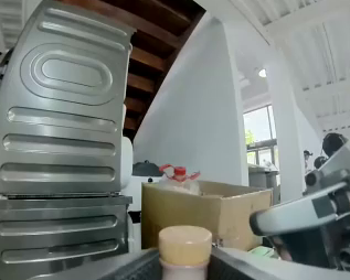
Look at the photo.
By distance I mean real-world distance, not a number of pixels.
<question>How far does pixel (x=179, y=278) sit from pixel (x=206, y=159)?</question>
<answer>Roughly 51.0 inches.</answer>
<question>Estimate how far from the lens pixel (x=66, y=181) is.</question>
<answer>Roughly 19.8 inches.</answer>
<question>distance from pixel (x=153, y=131) to pixel (x=34, y=102)?</question>
<answer>Roughly 64.6 inches.</answer>
<question>Pixel (x=271, y=222) vs pixel (x=255, y=136): is the first one farther from the camera? Write 1 for yes and 0 for no.</question>
<answer>0</answer>
<question>Estimate depth: pixel (x=34, y=102).</question>
<answer>Roughly 19.3 inches.</answer>
<question>What's the distance between pixel (x=271, y=222) and pixel (x=255, y=136)?</question>
<answer>Roughly 166.9 inches.</answer>
<question>From this vantage point, how far off is pixel (x=153, y=131)?</question>
<answer>Roughly 83.4 inches.</answer>
<question>How far is pixel (x=179, y=278) from me, looking through this camera?</question>
<answer>Roughly 3.2 inches.</answer>
